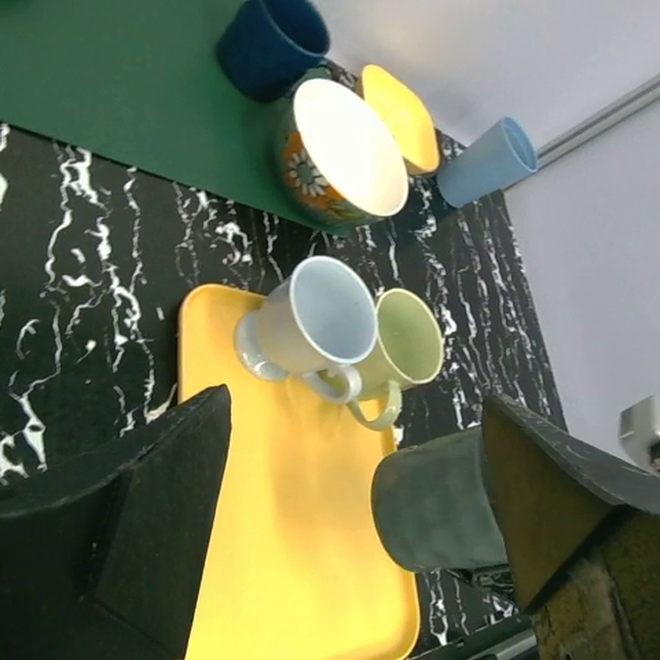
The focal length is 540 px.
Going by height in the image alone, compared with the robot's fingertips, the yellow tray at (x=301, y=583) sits lower.
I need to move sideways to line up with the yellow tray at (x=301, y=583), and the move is 48 millimetres to the left.
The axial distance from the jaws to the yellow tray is 38 millimetres.
